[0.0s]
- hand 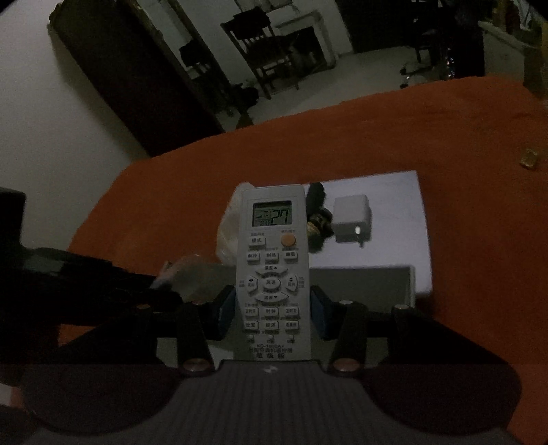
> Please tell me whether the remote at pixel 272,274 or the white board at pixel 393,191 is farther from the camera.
I'd go with the white board.
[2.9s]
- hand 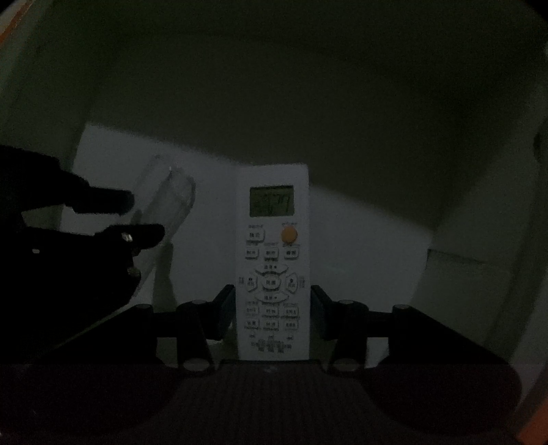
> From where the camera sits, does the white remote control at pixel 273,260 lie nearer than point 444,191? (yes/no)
yes
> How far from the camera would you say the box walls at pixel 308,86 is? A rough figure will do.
Looks like 16 cm.
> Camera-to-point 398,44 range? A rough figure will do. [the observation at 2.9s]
Depth: 11 cm.
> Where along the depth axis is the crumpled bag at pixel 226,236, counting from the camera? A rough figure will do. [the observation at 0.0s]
Close to 42 cm.
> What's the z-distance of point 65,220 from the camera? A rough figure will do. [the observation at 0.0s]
I'd say 115 cm.
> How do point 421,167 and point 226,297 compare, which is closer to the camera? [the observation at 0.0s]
I'd say point 226,297.
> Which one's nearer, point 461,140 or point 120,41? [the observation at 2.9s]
Point 461,140 is nearer.
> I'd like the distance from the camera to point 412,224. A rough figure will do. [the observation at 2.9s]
Approximately 15 cm.
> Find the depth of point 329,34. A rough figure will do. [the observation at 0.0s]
I'd estimate 223 cm.
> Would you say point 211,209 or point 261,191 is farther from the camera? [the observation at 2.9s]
That's point 211,209.
